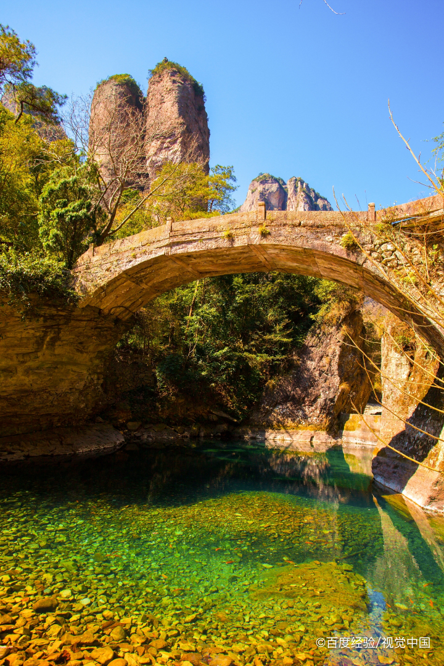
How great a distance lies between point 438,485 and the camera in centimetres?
701

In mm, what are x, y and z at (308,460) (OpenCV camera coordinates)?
(2991, 4396, 12969)

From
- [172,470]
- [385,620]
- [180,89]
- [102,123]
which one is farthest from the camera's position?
[180,89]

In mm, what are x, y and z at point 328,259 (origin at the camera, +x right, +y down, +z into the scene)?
(2150, -1469, 7551)

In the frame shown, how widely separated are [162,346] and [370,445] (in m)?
10.6

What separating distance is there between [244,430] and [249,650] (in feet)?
48.1

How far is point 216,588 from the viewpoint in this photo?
4.23 meters

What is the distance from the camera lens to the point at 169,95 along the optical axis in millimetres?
45031

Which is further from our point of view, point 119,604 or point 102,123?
point 102,123

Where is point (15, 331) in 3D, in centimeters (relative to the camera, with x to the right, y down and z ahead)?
(-541, -4, 985)

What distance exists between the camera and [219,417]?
1784 cm

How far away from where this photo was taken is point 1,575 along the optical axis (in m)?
4.23

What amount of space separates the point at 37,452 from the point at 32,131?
501 inches

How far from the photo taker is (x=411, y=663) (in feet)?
10.4

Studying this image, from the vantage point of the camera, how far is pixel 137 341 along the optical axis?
18.0 meters

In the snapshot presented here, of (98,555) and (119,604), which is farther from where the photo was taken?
(98,555)

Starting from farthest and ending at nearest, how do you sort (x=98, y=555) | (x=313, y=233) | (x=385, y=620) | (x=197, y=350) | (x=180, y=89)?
1. (x=180, y=89)
2. (x=197, y=350)
3. (x=313, y=233)
4. (x=98, y=555)
5. (x=385, y=620)

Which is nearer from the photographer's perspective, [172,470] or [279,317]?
[172,470]

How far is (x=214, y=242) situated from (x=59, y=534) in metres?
6.05

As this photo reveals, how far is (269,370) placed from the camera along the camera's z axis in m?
19.1

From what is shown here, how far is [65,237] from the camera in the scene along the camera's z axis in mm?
10766

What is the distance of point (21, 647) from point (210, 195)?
26.1 metres

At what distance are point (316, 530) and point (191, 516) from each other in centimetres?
215
